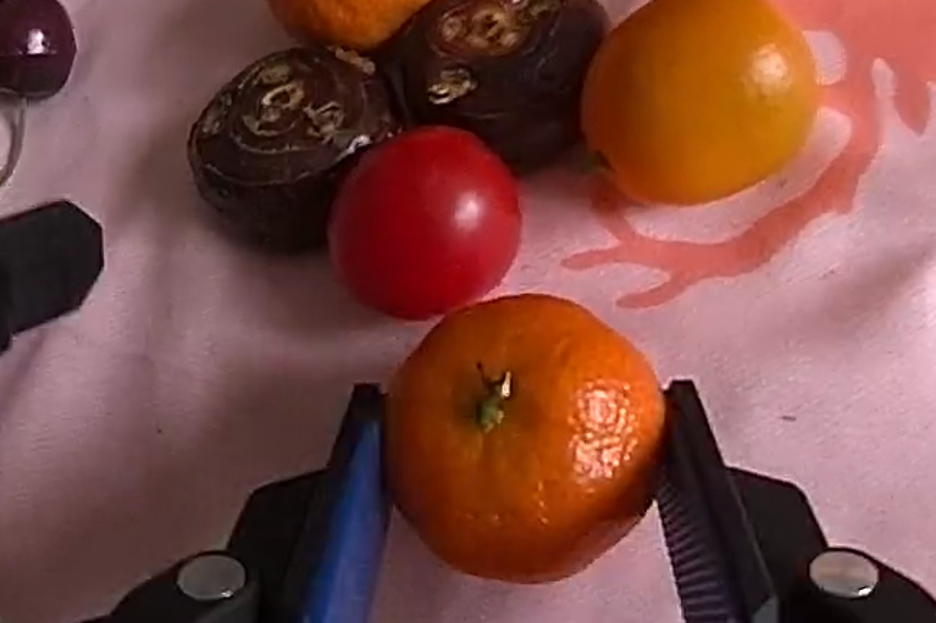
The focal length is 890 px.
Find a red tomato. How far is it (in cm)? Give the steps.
Pixel: (422, 219)
Opposite edges: (335, 266), (516, 181)
Span in pixels = √((516 - 335)² + (266 - 181)²) = 200 px
Actual span ≈ 3.2 cm
Depth = focal length · actual span / span in pixels = 890 · 3.2 / 200 = 14.2 cm
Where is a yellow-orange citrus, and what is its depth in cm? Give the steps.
Pixel: (696, 92)
Opposite edges: (588, 150), (806, 41)
Span in pixels = √((806 - 588)² + (150 - 41)²) = 244 px
Actual span ≈ 4.0 cm
Depth = focal length · actual span / span in pixels = 890 · 4.0 / 244 = 14.6 cm
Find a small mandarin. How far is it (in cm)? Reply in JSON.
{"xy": [529, 439], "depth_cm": 10.1}
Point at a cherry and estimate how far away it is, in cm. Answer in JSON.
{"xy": [22, 46], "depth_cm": 18.3}
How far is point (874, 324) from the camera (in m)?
0.138
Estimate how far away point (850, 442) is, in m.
0.128
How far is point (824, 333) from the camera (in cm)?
13.9
